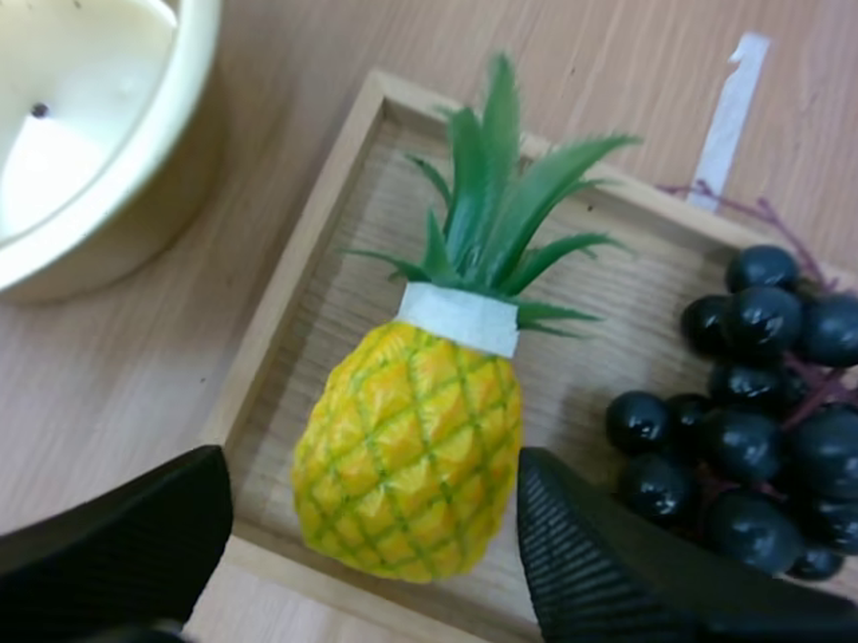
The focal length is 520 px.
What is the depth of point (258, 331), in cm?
16.1
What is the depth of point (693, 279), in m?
0.19
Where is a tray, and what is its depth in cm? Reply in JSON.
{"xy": [326, 298], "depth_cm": 17.9}
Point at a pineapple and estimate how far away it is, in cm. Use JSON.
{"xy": [406, 452], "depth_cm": 11.9}
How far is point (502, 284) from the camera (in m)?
0.14
